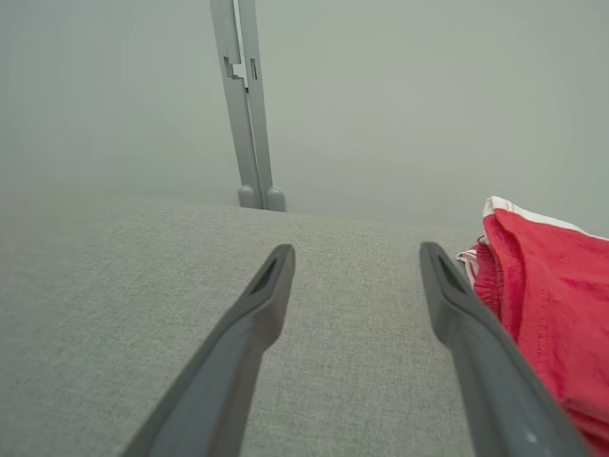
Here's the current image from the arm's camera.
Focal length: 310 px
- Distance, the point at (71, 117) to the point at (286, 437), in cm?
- 88.1 centimetres
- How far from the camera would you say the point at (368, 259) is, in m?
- 0.305 metres
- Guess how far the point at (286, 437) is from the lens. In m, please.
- 0.176 metres
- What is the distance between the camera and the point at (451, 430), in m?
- 0.171 metres
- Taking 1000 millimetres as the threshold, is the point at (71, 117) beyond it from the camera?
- no
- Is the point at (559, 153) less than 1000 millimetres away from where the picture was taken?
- yes
